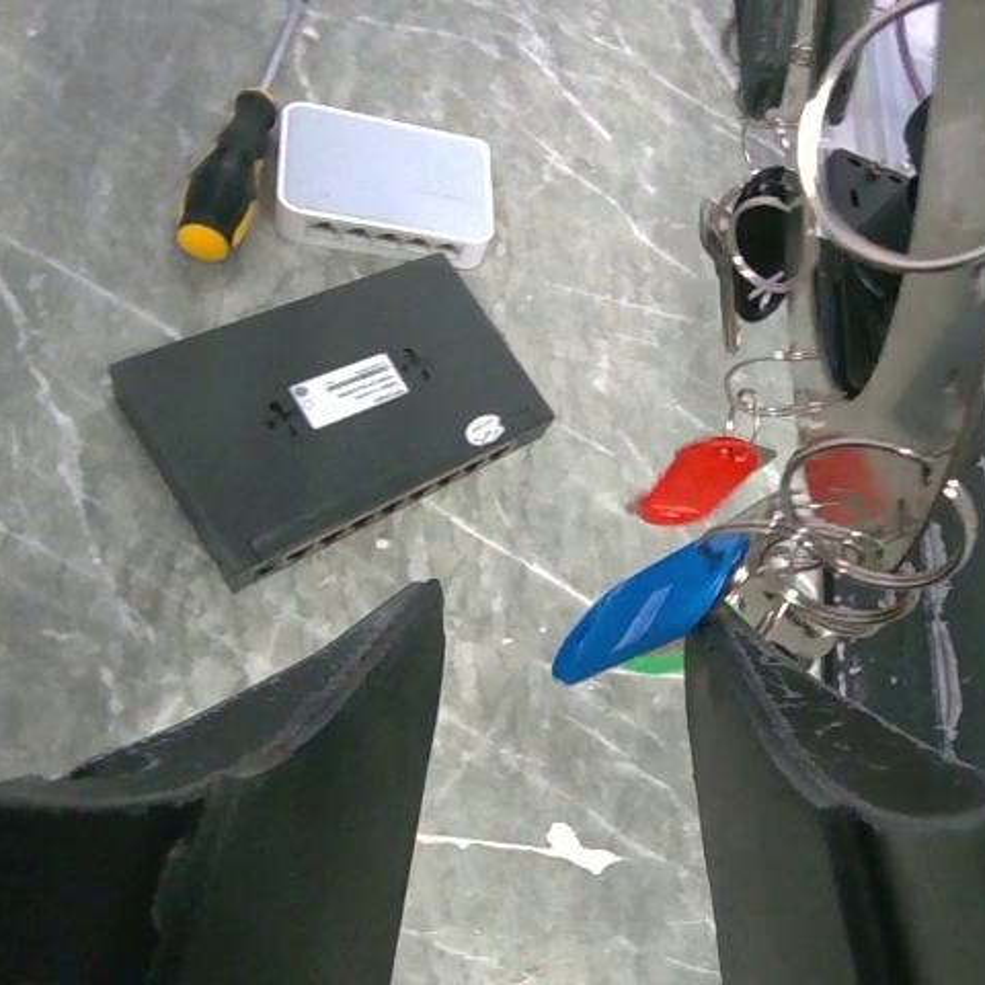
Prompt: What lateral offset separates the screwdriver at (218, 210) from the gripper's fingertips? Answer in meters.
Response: Roughly 0.163 m left for the screwdriver at (218, 210).

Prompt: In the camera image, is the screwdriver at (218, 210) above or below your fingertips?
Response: In the camera image, the screwdriver at (218, 210) is above the fingertips.

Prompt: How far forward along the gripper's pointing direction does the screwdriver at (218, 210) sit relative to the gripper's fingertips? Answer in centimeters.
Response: Close to 25.9 cm.

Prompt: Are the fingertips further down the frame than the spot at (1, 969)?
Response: No.

